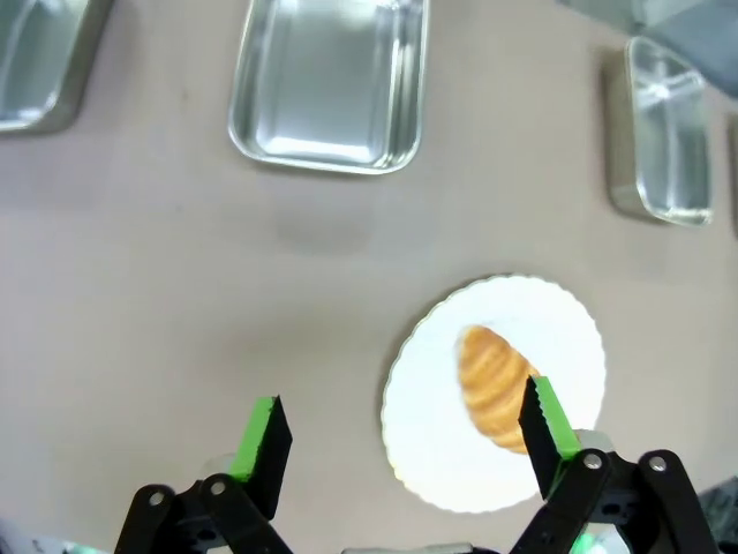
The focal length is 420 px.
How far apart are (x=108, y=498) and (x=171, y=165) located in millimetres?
308

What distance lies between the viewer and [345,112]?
1.026ft

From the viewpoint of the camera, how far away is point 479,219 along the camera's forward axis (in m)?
0.34

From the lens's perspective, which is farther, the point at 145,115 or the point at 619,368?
the point at 619,368

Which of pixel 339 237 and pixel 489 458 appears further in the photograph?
pixel 489 458

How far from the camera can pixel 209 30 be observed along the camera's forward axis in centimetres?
28.6

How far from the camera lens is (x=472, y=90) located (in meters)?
0.33

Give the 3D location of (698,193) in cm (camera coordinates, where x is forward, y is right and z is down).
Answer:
(34.6, 35.8, -9.8)

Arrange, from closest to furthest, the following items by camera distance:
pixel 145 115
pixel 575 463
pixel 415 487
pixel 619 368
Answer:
pixel 575 463 < pixel 145 115 < pixel 415 487 < pixel 619 368

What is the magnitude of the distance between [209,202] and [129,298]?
0.10 m

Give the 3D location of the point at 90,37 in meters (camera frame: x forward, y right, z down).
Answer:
(0.247, -0.230, -0.203)

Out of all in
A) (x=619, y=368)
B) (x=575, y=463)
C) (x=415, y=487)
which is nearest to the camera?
(x=575, y=463)

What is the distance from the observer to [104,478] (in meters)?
0.30

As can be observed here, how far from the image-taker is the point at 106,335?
29.3 cm

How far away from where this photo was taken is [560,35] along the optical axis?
13.53 inches

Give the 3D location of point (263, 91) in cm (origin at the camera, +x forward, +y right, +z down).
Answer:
(29.6, -8.2, -14.9)

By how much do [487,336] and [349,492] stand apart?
184 mm

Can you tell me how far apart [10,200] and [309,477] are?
363 millimetres

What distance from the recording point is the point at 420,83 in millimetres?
267

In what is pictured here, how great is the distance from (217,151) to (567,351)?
35.1 centimetres

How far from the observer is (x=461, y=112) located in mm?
332

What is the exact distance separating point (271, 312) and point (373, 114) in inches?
6.90

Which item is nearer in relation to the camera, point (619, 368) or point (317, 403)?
point (317, 403)
